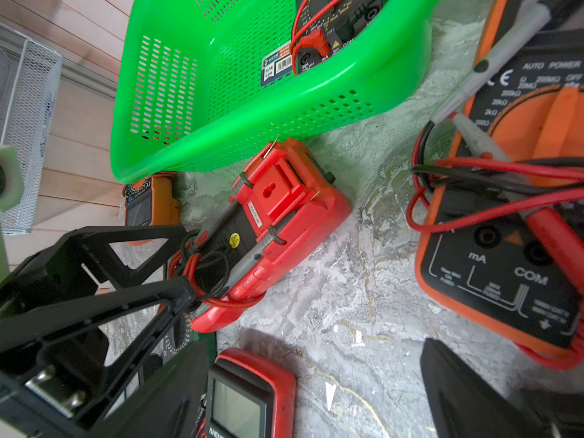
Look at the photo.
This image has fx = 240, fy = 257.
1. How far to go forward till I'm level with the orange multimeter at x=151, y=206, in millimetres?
About 249 mm.
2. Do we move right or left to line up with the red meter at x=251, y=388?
Left, I think.
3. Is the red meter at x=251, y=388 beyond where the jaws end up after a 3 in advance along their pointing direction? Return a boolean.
False
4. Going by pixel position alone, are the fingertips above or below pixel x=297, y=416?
In the picture, the fingertips are above pixel x=297, y=416.
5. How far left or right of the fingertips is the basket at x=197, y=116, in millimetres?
Maybe 182 mm to the left.
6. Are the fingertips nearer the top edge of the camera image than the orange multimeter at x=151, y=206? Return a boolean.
False.
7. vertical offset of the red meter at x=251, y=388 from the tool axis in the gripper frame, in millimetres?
Move 120 mm down.
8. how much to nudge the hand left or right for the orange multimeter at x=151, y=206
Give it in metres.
0.23 m to the left or so.
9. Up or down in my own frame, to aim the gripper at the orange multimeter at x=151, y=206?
Go down.
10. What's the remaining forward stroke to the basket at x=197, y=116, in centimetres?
Roughly 33 cm ahead of the tips.
